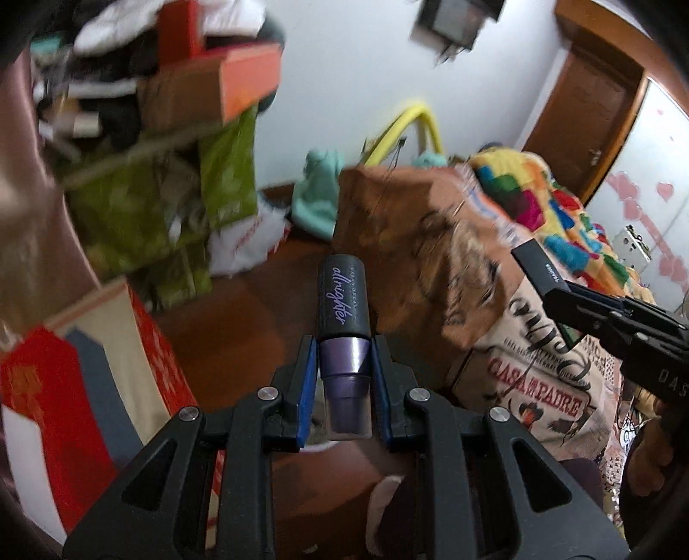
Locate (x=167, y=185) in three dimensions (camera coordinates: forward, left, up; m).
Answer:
(0.414, 0.350, 0.181)

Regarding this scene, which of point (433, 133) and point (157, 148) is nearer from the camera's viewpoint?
point (157, 148)

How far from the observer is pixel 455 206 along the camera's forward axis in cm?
50.4

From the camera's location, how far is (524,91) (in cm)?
158.3

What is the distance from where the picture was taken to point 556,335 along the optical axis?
1.280 ft

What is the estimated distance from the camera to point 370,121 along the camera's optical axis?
1144 millimetres

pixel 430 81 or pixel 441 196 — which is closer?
pixel 441 196

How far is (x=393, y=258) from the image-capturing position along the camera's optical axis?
545mm

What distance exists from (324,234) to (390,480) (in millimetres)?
865

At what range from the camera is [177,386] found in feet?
1.436

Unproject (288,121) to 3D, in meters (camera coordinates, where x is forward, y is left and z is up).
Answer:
(0.919, 0.229, 0.632)

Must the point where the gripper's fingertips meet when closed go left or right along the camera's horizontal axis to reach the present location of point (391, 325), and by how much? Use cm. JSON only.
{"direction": "right", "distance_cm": 9.1}

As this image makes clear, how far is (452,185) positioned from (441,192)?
0.071 meters

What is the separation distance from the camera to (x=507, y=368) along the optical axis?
1.311 ft

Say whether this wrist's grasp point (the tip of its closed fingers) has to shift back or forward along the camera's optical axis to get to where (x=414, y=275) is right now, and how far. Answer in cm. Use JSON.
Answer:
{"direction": "forward", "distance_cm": 35.0}

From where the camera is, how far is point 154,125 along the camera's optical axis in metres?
0.280

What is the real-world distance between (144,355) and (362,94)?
48.70 inches

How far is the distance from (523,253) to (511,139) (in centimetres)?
305.0

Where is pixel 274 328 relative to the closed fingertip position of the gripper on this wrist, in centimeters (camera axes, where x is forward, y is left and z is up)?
(66.6, 21.8, -12.5)

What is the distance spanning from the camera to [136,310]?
0.403 meters

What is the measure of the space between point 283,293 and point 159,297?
42.0 cm

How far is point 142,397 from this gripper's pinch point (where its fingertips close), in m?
0.400

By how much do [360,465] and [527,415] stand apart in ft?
1.477

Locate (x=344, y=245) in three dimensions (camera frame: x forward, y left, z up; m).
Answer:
(0.654, 0.002, 0.080)

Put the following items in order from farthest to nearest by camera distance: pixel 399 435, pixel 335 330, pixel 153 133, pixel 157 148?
pixel 157 148
pixel 153 133
pixel 335 330
pixel 399 435

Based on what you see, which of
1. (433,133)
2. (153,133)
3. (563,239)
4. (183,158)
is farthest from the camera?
(433,133)

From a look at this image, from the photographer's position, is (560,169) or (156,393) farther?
(560,169)
